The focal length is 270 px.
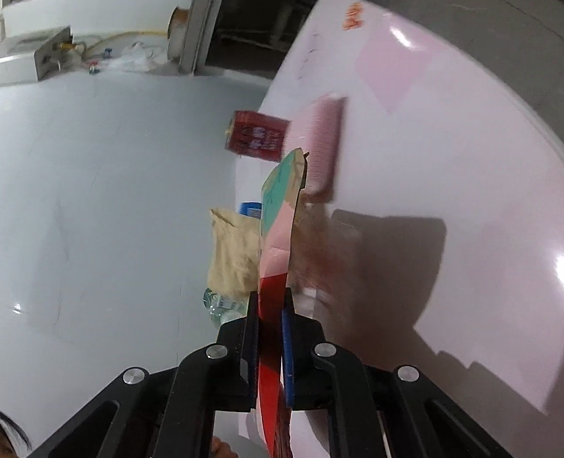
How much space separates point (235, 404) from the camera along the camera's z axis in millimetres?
62

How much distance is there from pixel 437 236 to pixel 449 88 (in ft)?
0.282

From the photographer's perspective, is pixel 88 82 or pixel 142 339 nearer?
pixel 142 339

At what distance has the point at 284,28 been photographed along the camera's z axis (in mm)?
1244

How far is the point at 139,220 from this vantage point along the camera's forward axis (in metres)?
0.630

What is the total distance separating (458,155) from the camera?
0.115 m

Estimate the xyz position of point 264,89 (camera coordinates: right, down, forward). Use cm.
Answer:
(-7.7, -67.7, 118.5)

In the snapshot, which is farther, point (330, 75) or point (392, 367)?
point (330, 75)

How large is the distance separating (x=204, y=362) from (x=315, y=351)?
0.033 metres

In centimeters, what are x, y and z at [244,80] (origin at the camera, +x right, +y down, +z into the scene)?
(-16.8, -70.6, 113.8)

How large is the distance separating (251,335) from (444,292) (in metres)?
0.095

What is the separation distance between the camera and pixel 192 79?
103.1cm

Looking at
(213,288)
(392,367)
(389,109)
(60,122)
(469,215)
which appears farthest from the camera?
(60,122)

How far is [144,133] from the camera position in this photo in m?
0.776

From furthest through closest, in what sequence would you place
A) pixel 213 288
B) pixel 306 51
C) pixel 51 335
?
1. pixel 51 335
2. pixel 306 51
3. pixel 213 288

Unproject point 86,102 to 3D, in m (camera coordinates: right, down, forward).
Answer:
(-0.744, -0.496, 0.749)

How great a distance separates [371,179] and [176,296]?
20.96 inches

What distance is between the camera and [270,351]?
0.103 m

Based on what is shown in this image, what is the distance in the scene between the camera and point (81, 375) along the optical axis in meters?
0.393

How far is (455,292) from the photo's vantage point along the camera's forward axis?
0.354 ft

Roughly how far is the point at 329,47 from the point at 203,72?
102.1 cm

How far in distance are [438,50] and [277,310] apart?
178 mm
